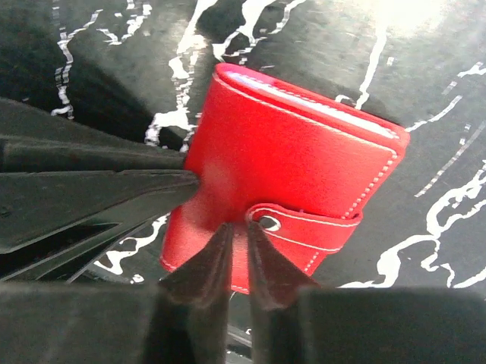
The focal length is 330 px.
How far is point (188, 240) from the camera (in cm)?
15.7
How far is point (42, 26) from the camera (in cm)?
11.6
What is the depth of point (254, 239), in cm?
12.4
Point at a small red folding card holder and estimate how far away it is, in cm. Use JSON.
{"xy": [292, 158], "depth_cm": 12.6}
